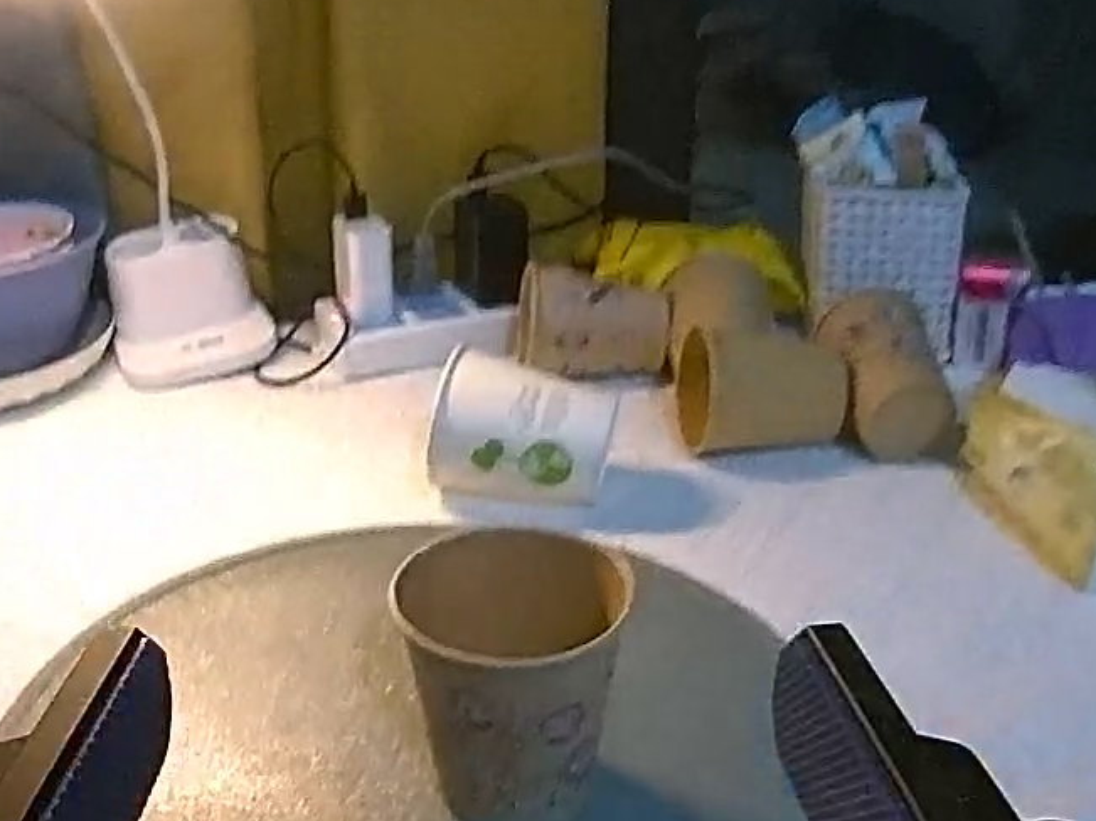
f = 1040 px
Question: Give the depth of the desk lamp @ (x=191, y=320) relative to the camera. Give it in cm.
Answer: roughly 67.3 centimetres

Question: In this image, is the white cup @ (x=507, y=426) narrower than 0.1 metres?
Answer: yes

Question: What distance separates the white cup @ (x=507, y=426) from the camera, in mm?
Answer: roughly 490 millimetres

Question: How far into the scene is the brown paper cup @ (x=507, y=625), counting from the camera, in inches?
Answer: roughly 13.6 inches

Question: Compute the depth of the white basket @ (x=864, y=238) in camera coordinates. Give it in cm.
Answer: roughly 61.3 centimetres

